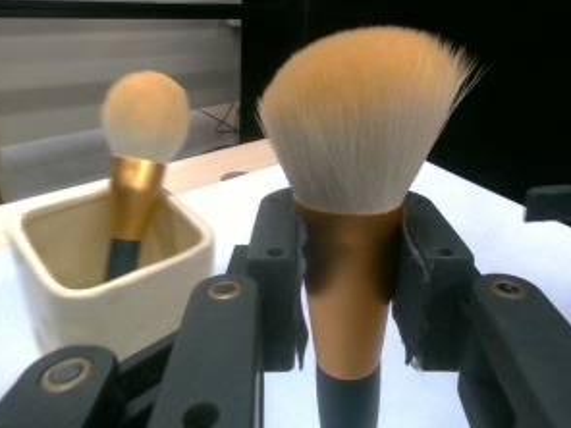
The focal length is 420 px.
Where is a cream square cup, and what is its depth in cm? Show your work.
Pixel: (120, 313)
Edge pixels: (23, 295), (212, 246)
Size in pixels = √((212 - 23)² + (295 - 246)²) = 195 px
Actual size ≈ 9.5 cm
Distance = focal length × actual size / size in pixels = 420 × 9.5 / 195 = 20.5 cm
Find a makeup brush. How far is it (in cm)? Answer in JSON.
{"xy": [363, 93], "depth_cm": 7.3}
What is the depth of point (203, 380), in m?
0.049
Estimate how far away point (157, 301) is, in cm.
20.0
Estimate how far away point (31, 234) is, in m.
0.214
